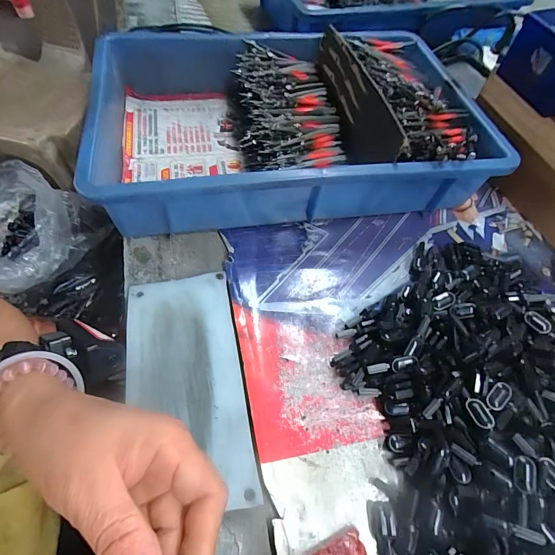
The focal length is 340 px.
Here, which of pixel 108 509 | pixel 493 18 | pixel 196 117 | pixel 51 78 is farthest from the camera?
pixel 51 78

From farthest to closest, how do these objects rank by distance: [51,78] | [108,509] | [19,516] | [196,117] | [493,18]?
[51,78] → [493,18] → [196,117] → [19,516] → [108,509]

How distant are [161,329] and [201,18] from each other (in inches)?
24.72

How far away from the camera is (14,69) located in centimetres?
101.0

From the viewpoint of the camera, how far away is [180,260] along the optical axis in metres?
0.347

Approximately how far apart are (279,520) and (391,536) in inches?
3.08

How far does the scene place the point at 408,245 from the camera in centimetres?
39.1

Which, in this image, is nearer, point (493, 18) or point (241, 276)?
point (241, 276)

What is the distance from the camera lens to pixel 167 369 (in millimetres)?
277

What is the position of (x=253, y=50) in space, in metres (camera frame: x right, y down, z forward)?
(-0.032, -0.293, 0.448)

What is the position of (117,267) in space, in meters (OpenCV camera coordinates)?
(-0.245, -0.015, 0.509)

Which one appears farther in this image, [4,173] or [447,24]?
[447,24]

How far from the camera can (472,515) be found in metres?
0.226

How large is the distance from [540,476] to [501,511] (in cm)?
3.8

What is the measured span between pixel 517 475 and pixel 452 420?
4.9 cm

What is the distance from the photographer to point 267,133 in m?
0.385

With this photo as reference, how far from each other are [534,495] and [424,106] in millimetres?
371

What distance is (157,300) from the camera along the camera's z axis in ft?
1.025

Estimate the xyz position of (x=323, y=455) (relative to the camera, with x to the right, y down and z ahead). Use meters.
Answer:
(0.036, 0.140, 0.259)

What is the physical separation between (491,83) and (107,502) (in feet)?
1.787

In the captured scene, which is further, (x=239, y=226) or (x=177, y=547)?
(x=239, y=226)

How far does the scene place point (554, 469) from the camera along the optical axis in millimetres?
238

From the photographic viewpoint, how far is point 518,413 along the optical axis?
262 millimetres
